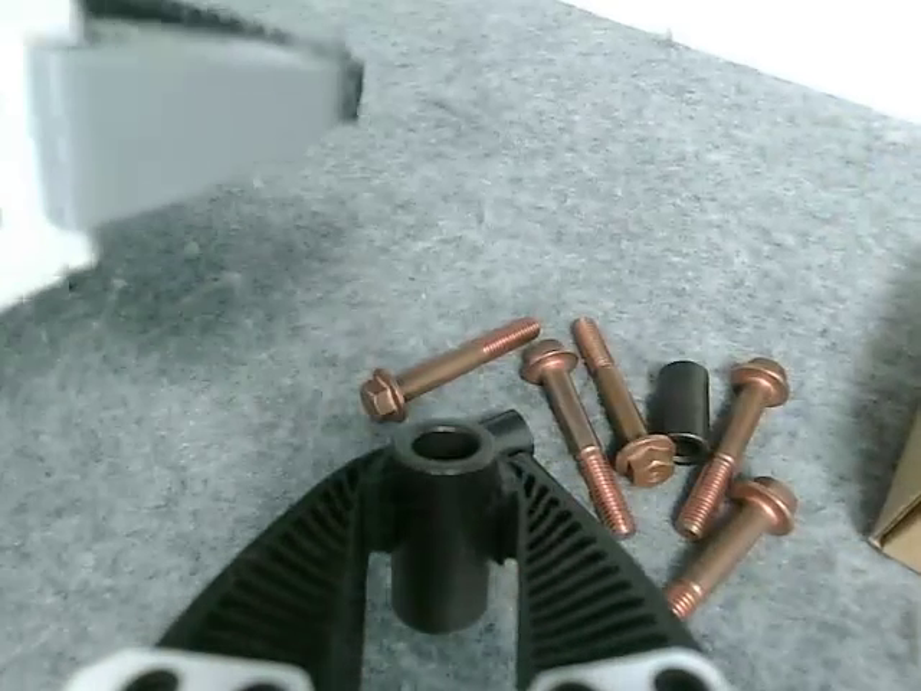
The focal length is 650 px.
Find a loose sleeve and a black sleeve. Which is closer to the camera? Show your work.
Loose sleeve: at (679, 406), depth ~ 21.8 cm
Black sleeve: at (443, 554), depth ~ 11.7 cm
Compare the depths: 11.7 < 21.8
Closer to the camera: black sleeve
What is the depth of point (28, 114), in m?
0.071
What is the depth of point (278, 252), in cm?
28.0
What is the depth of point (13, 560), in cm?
19.0
